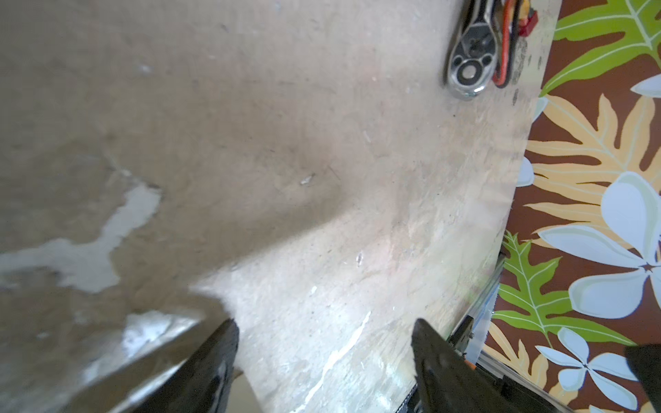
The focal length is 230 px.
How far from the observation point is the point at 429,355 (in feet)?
0.266

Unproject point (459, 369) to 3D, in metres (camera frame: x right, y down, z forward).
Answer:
(0.039, 0.046, 0.068)

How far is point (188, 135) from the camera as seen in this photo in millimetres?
73

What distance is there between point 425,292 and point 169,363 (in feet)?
0.770

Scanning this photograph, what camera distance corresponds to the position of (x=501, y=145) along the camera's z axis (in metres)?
0.299

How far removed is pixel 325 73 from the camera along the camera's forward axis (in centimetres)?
10.1

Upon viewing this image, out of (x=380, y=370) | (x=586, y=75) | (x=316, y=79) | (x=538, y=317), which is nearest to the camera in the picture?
(x=316, y=79)

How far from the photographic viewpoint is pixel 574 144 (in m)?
0.408

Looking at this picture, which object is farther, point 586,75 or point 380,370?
point 586,75

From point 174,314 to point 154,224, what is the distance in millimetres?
33

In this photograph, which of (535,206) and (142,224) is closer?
(142,224)

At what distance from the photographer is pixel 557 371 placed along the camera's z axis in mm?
514

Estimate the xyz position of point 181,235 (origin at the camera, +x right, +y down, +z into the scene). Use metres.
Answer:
(-0.050, 0.010, 0.079)

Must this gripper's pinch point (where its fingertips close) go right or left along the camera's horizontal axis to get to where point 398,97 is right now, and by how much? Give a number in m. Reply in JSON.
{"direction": "right", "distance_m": 0.042}

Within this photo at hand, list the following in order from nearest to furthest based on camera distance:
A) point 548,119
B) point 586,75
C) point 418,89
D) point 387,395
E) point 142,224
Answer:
point 142,224
point 418,89
point 387,395
point 586,75
point 548,119

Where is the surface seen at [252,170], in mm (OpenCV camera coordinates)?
(-29, -12, 90)

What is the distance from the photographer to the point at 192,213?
8.0cm

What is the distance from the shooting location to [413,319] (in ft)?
0.810

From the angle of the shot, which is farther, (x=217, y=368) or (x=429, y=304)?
(x=429, y=304)

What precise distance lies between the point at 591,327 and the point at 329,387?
1.960 feet

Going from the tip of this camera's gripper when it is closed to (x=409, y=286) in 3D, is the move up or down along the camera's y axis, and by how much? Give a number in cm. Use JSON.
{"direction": "down", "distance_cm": 2.3}

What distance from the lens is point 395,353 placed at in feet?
0.776

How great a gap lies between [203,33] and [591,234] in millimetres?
633

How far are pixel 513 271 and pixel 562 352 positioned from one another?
17.8 centimetres

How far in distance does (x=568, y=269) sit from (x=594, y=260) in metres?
0.042

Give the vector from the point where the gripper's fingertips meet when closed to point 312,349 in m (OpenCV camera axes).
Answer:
(-0.010, 0.035, 0.048)

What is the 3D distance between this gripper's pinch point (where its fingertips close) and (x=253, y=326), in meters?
0.038
